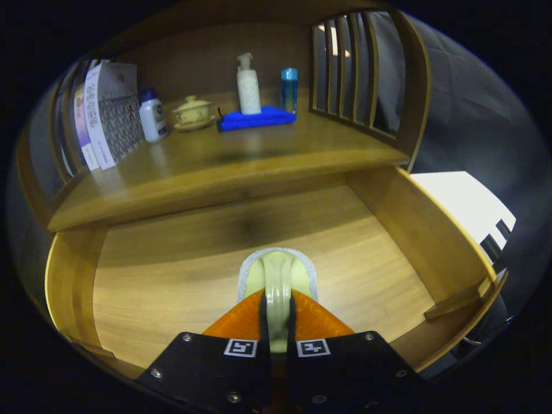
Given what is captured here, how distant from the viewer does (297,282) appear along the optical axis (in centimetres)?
13.9

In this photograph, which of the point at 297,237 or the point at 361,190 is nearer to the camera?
the point at 297,237

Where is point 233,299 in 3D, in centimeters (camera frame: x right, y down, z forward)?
(-4.8, 11.8, 18.3)

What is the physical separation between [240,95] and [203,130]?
11.6cm

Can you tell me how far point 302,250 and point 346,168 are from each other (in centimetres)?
13.0

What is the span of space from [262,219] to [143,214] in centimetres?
22.2

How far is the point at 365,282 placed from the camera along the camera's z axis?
19.8cm

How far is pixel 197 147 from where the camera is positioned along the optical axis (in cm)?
23.9

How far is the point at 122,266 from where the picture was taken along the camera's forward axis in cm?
20.7

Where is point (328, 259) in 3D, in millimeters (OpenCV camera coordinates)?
(67, 77, 229)

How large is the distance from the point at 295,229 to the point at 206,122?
28.4 centimetres

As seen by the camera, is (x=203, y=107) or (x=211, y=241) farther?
(x=203, y=107)

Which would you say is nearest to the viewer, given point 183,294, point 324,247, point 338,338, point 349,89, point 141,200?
point 338,338

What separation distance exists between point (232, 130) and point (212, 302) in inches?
11.62

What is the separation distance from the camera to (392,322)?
0.480 ft

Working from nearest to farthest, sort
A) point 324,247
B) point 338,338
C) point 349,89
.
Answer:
1. point 338,338
2. point 324,247
3. point 349,89

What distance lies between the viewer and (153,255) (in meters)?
0.23

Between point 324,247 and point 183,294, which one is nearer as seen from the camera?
point 183,294

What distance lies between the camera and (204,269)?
0.708 ft

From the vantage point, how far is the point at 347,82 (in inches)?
10.64

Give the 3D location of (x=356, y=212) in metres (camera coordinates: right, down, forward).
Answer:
(0.135, 0.009, 0.295)

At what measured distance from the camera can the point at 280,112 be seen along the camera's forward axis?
1.014 feet

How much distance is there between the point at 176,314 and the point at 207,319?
1.63 inches
